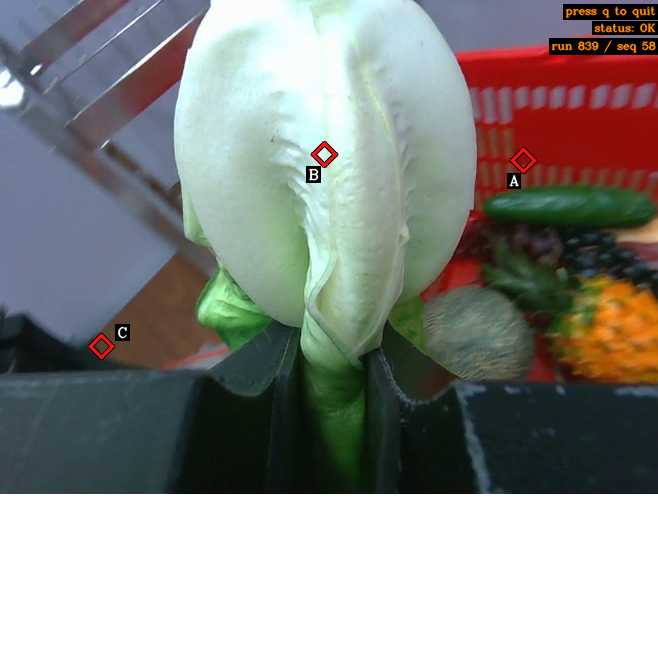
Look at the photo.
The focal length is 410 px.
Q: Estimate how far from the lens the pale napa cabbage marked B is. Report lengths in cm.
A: 7.5 cm.
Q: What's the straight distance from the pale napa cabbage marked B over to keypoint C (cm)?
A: 77.0 cm.
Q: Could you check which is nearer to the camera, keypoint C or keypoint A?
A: Keypoint A.
